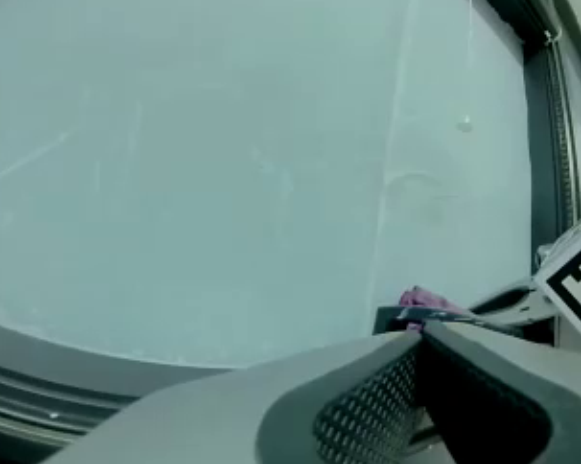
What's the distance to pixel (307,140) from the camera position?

It's about 24.7 centimetres away.

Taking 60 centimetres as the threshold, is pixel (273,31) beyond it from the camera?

no

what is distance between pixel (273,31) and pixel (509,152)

Roughly 42.6 centimetres.

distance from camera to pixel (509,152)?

Approximately 38.7 centimetres.

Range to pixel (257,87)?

23.1 centimetres.

